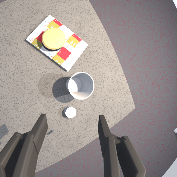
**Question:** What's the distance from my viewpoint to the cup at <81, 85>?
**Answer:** Around 0.463 m

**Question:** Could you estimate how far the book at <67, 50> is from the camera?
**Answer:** Around 0.421 m

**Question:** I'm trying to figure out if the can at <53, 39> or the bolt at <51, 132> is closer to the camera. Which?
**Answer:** The can

